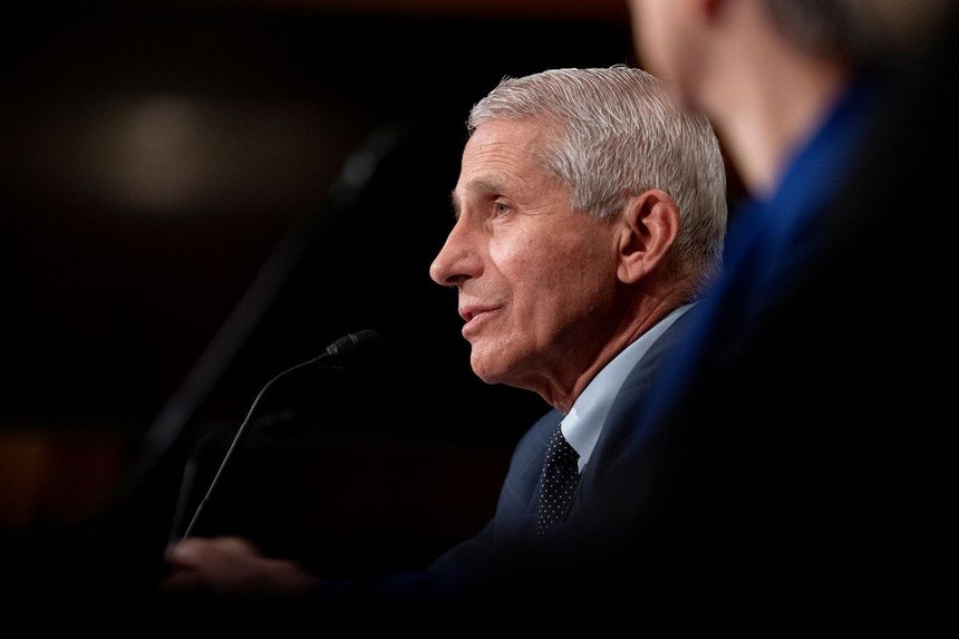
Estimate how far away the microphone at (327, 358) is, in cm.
235.0
